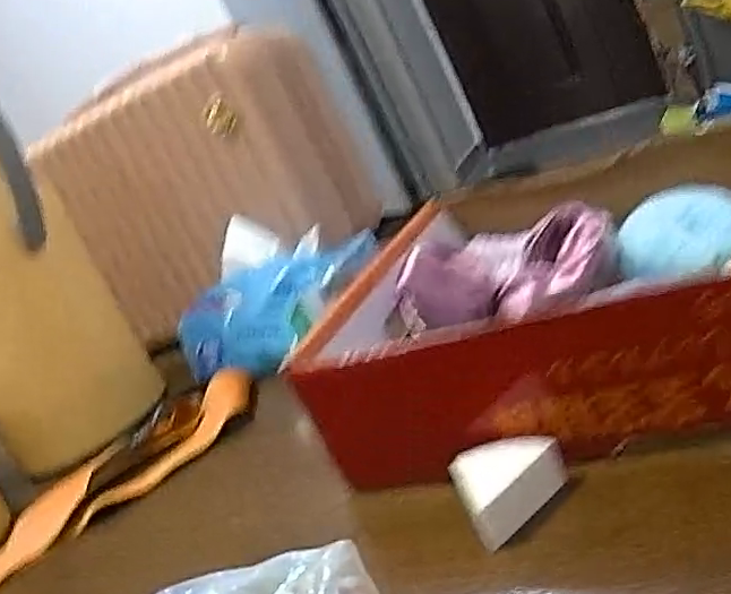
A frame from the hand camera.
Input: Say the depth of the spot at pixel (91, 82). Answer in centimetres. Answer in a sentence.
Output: Relative to the camera, the spot at pixel (91, 82) sits at a depth of 308 cm.
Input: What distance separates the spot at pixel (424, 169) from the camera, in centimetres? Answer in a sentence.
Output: The camera is separated from the spot at pixel (424, 169) by 420 cm.
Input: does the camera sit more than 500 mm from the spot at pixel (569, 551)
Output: No
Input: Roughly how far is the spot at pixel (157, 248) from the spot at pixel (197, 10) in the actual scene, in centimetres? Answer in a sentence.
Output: distance from the spot at pixel (157, 248) to the spot at pixel (197, 10) is roughly 237 cm
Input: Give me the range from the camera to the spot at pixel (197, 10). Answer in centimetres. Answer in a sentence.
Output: Relative to the camera, the spot at pixel (197, 10) sits at a depth of 285 cm.
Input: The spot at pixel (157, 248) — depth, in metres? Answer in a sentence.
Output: Seen from the camera, the spot at pixel (157, 248) lies at a depth of 0.73 m.
